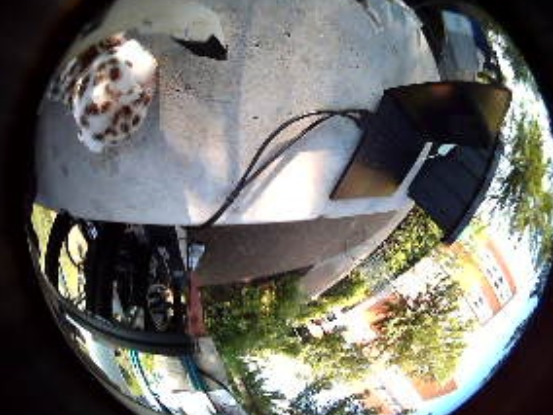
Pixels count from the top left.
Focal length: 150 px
If I'm looking through this camera, how far away is the spot at 367,287?
a. 186 centimetres
b. 380 centimetres
Answer: b. 380 centimetres
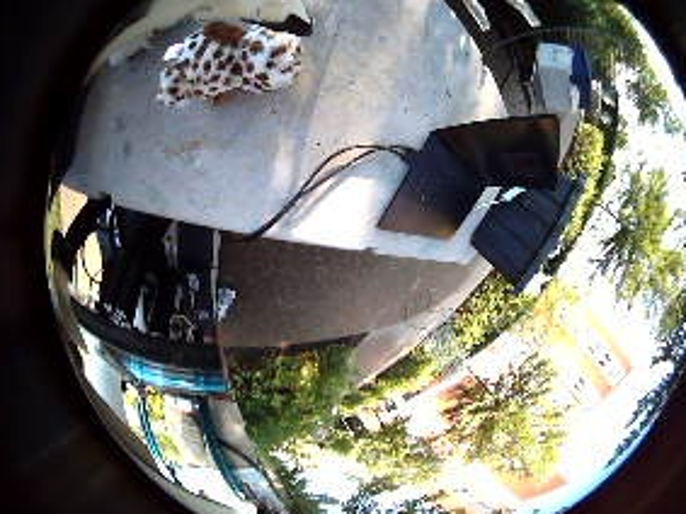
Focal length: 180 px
If I'm looking through this camera, how far away is the spot at 272,200?
a. 47 centimetres
b. 29 centimetres
Answer: b. 29 centimetres
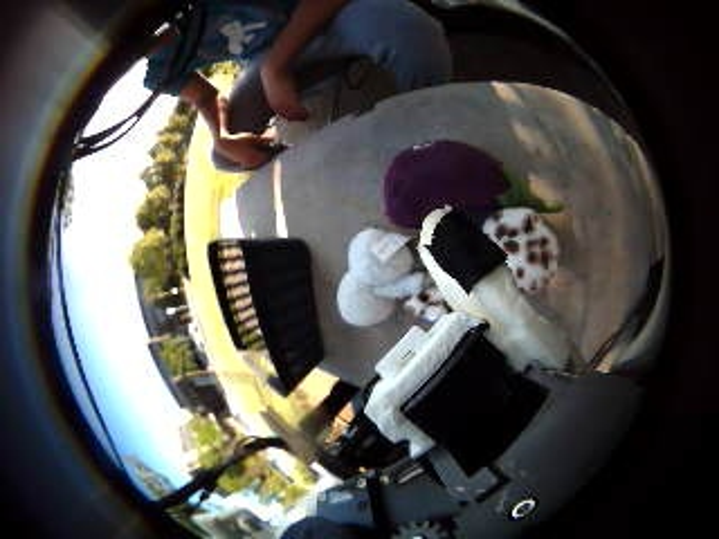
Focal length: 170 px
If I'm looking through this camera, how far away is the spot at 428,302?
a. 8 centimetres
b. 16 centimetres
Answer: b. 16 centimetres
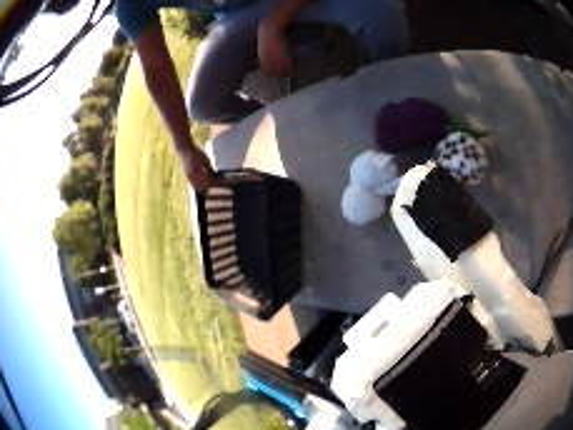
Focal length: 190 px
If I'm looking through this camera, how far away is the spot at 186,273?
a. 381 centimetres
b. 226 centimetres
c. 134 centimetres
Answer: b. 226 centimetres
